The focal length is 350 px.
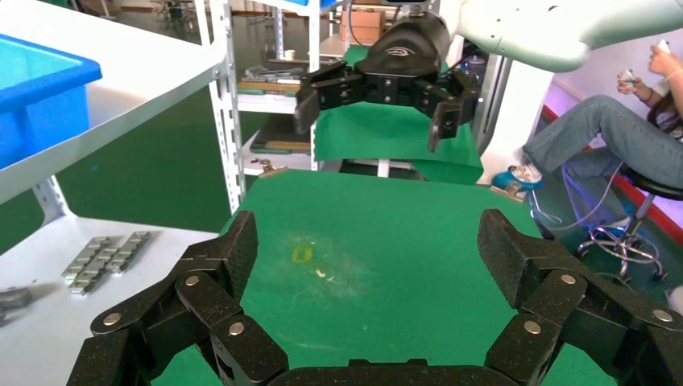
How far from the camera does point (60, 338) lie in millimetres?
545

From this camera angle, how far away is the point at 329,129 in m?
1.323

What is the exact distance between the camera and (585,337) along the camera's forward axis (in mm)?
102

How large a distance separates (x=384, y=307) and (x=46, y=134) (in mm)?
433

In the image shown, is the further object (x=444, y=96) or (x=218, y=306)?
(x=444, y=96)

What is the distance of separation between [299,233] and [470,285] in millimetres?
298

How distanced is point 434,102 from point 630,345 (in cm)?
22.1

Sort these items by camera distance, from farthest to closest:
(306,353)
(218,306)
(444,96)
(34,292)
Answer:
(34,292), (306,353), (444,96), (218,306)

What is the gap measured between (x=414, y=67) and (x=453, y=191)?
500 millimetres

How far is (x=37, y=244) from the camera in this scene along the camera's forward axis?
0.712 metres

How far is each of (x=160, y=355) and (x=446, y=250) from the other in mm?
563

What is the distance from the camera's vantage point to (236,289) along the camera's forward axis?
4.97 inches

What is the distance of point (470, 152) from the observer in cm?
129.0

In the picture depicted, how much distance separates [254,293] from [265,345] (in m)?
0.455

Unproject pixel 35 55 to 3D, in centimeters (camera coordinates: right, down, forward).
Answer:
(-29.4, -13.7, 33.3)

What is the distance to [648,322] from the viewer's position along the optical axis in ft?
0.294

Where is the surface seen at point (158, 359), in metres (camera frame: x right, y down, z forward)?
(-0.053, 0.047, 0.100)

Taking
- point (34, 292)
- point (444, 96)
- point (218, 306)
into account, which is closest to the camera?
point (218, 306)

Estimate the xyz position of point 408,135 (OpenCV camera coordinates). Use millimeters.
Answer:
(251, -234, 1325)

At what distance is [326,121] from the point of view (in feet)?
4.287

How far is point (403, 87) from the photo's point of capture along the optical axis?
31.1cm

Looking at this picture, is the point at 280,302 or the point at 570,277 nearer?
the point at 570,277

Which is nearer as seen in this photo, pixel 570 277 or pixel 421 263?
pixel 570 277
